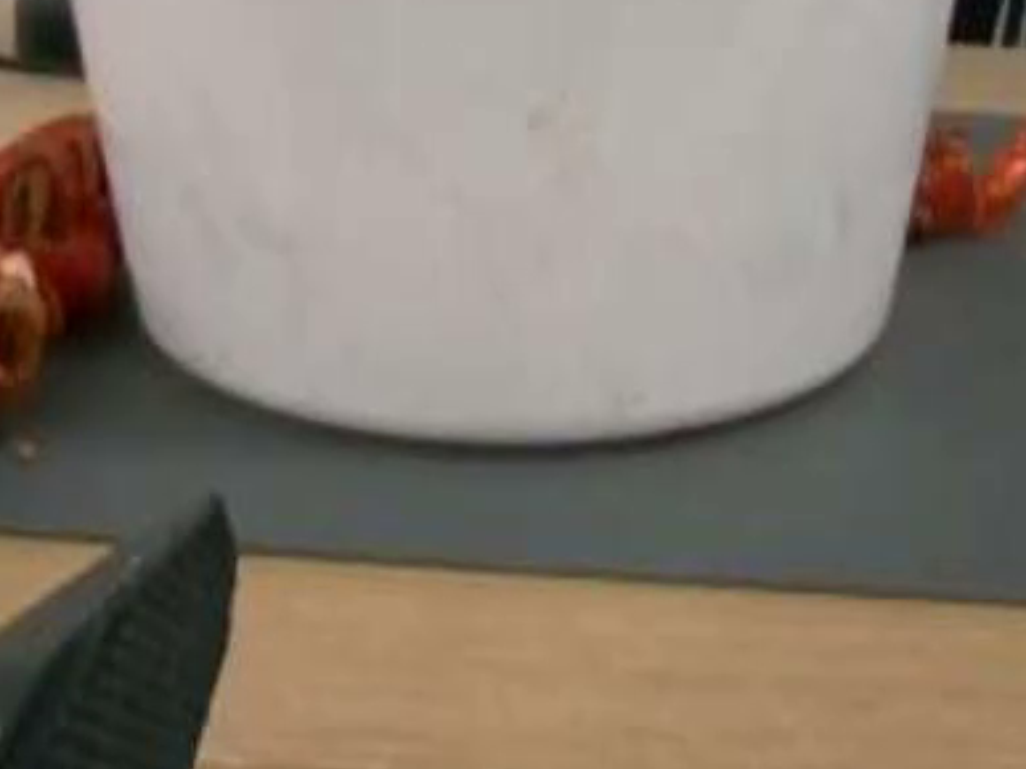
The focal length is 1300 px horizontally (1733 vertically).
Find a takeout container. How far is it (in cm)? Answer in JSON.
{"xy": [518, 110], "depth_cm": 22.6}
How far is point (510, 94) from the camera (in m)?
0.23
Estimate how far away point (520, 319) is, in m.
0.24
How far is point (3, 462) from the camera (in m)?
0.24
